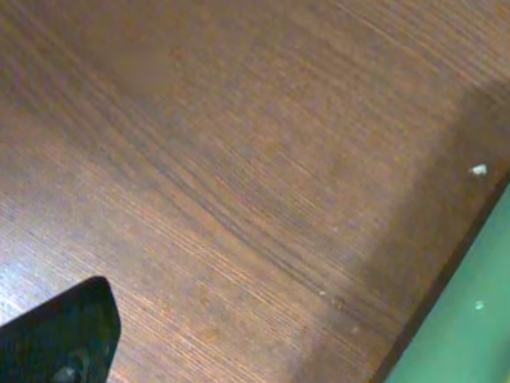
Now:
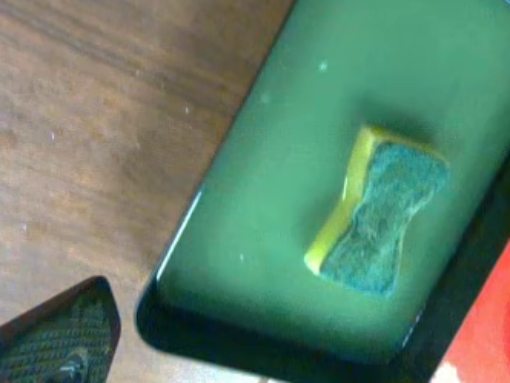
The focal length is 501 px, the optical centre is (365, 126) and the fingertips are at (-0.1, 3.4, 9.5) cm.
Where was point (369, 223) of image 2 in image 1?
out of view
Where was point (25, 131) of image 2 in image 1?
[227, 331]
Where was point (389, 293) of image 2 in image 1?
out of view
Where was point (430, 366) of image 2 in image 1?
out of view
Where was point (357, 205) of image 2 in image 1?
out of view
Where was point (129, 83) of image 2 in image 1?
[313, 301]
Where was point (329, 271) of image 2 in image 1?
out of view
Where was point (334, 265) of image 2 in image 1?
out of view
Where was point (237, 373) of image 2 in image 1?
out of view
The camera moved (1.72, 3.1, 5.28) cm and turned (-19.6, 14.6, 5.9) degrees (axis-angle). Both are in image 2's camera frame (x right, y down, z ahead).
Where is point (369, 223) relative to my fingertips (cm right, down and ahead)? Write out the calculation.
Same point in image 1: out of view, so can't triangulate
Estimated depth ≈ 29.4 cm
Right of the camera = (x - centre x) × depth / focal length = (369 - 365) × 29.4 / 501 = 0.2 cm
Down from the camera = (y - centre y) × depth / focal length = (223 - 126) × 29.4 / 501 = 5.7 cm
Offset = (right, down, depth) - fingertips = (0.2, 5.7, 29.4) - (-0.1, 3.4, 9.5) = (0.3, 2.3, 19.9) cm
If I closed now, would that point be between the fingertips? no
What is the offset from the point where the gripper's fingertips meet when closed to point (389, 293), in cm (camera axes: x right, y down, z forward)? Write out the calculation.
Same point in image 1: out of view, so can't triangulate
Estimated depth ≈ 30.9 cm
Right of the camera = (x - centre x) × depth / focal length = (389 - 365) × 30.9 / 501 = 1.5 cm
Down from the camera = (y - centre y) × depth / focal length = (293 - 126) × 30.9 / 501 = 10.3 cm
Offset = (right, down, depth) - fingertips = (1.5, 10.3, 30.9) - (-0.1, 3.4, 9.5) = (1.6, 6.9, 21.4) cm
If I closed now, would that point be between the fingertips? no
